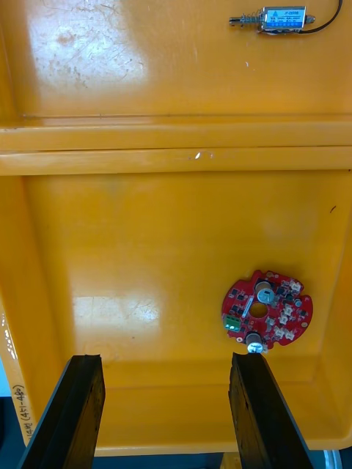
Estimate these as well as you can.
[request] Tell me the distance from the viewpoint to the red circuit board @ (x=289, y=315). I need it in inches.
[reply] Estimated at 11.5 inches.
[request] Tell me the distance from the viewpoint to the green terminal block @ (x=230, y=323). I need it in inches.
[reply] Estimated at 11.8 inches.
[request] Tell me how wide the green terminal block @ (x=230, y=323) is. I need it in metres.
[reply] Somewhere near 0.019 metres.
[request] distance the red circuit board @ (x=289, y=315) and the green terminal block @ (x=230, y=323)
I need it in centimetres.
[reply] My estimate is 6.0 centimetres.
